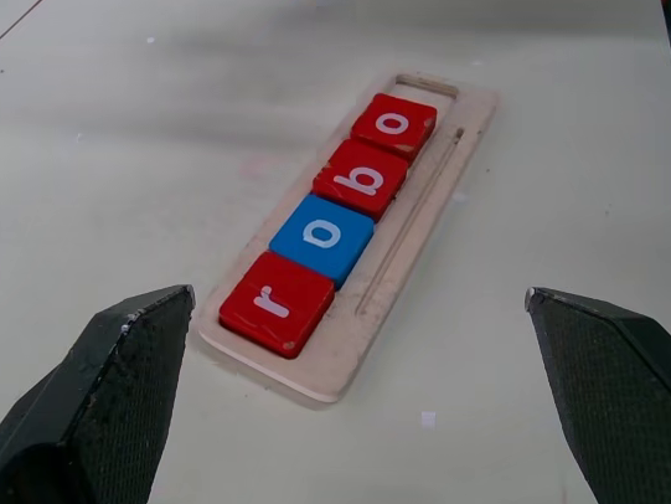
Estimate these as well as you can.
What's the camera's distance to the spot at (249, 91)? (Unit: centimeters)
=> Approximately 24.0 centimeters.
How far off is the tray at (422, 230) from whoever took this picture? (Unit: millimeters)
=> Estimated at 185 millimeters.
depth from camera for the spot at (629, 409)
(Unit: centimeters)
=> Close to 7.1 centimeters.
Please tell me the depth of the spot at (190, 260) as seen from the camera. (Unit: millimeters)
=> Maybe 179 millimeters.
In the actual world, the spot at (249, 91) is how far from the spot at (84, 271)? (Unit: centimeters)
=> About 11.9 centimeters apart.
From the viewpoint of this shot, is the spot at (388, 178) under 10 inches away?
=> yes
